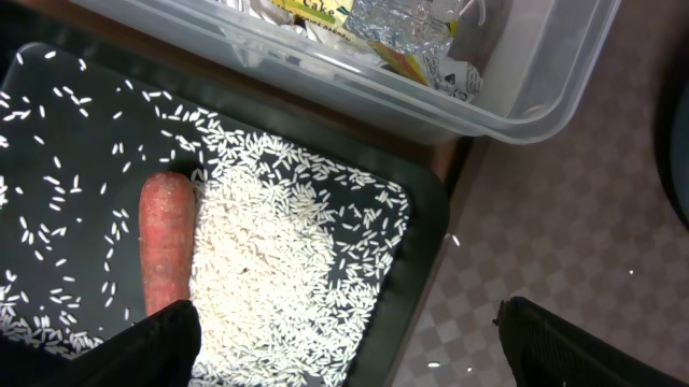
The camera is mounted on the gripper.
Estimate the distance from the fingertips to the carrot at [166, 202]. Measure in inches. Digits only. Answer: 5.0
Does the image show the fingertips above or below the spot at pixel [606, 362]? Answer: Above
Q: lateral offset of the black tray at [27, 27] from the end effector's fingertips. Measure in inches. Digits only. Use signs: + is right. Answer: -7.1
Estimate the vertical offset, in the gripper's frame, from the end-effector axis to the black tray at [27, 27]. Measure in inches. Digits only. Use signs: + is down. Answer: -2.8
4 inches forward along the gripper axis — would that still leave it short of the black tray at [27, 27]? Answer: Yes
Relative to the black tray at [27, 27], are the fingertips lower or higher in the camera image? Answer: Lower
